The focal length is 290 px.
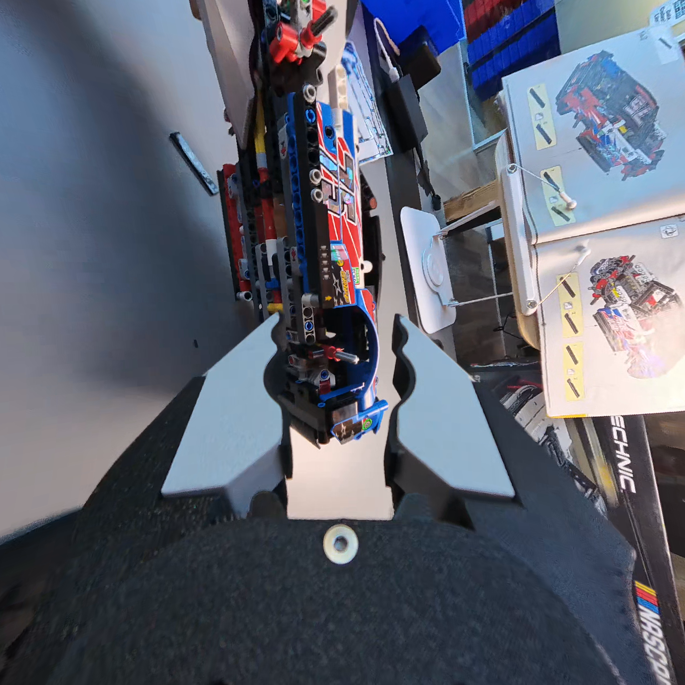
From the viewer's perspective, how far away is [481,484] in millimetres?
63

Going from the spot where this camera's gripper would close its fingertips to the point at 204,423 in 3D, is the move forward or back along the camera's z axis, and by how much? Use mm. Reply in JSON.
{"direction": "back", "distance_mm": 76}

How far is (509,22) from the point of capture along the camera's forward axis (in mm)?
3421

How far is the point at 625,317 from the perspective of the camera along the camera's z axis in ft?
1.242

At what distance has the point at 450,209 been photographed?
2453 millimetres

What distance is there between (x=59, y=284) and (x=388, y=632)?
8.92 inches

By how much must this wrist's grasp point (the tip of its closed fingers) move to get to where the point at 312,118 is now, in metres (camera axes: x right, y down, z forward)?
(-0.014, -0.092, -0.017)

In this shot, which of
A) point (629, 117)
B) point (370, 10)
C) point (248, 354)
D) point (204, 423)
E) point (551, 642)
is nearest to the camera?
point (551, 642)

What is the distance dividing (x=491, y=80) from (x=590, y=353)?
4990mm

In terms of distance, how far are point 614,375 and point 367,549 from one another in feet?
1.688

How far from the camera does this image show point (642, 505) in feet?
1.217

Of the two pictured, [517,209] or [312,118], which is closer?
[312,118]

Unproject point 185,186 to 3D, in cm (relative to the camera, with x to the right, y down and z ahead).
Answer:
(-12.5, -12.4, 22.8)

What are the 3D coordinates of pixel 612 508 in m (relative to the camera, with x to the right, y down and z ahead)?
(0.362, 0.223, 0.386)

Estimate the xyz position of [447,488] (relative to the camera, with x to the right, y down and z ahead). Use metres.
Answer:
(0.023, 0.032, 0.063)

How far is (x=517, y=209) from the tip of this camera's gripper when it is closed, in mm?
383

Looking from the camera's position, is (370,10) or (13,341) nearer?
(13,341)

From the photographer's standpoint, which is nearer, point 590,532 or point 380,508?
point 590,532

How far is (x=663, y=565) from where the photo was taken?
0.344 meters

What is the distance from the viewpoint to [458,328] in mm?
2508

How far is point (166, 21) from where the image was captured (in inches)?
9.07

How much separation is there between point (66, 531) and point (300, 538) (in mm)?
181

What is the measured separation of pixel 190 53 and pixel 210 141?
7.2 cm

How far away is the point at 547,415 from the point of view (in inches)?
17.12

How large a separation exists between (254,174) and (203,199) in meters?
0.084

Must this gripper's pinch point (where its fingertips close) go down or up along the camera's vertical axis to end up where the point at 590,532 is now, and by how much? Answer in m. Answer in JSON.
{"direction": "down", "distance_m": 0.051}

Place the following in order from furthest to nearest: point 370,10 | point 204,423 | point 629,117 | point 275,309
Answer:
point 370,10, point 629,117, point 275,309, point 204,423
